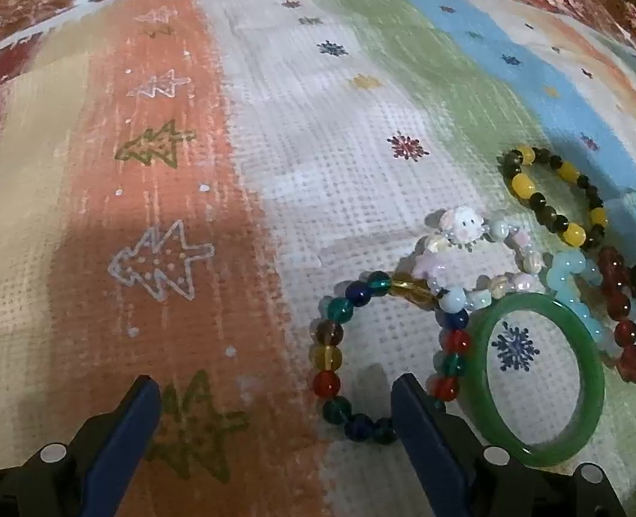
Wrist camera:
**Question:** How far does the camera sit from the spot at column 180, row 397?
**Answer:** Approx. 0.113 metres

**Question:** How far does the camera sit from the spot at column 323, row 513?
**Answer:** Approx. 0.097 metres

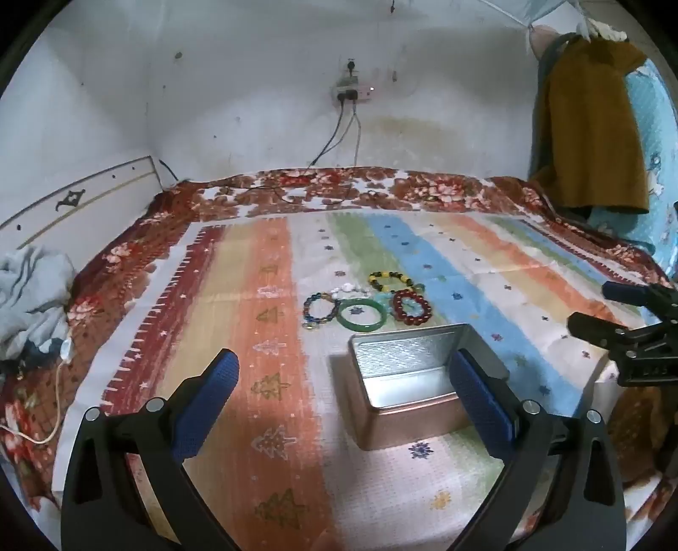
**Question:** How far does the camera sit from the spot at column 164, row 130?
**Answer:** Approx. 0.888 metres

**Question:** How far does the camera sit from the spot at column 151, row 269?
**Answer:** Approx. 0.478 metres

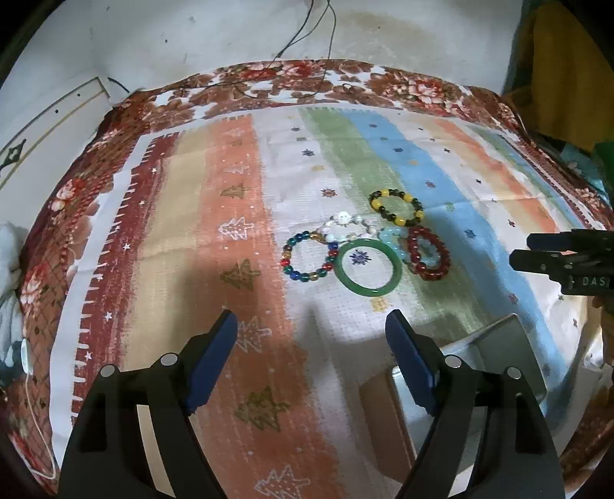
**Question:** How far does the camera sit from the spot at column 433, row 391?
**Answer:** Approx. 0.061 metres

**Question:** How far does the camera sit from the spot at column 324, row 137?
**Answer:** Approx. 0.441 metres

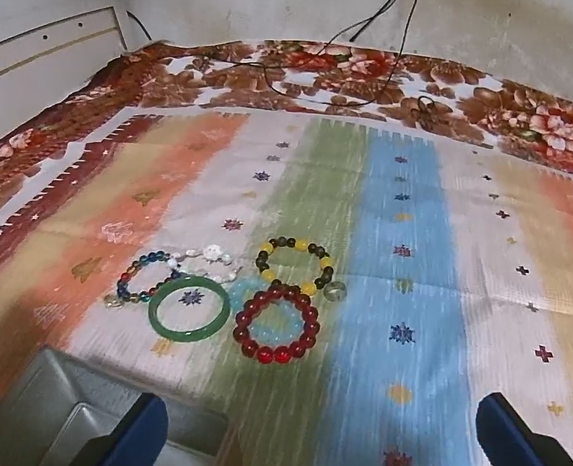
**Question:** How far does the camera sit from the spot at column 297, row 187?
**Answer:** Approx. 0.505 metres

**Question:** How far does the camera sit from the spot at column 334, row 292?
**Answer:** Approx. 0.350 metres

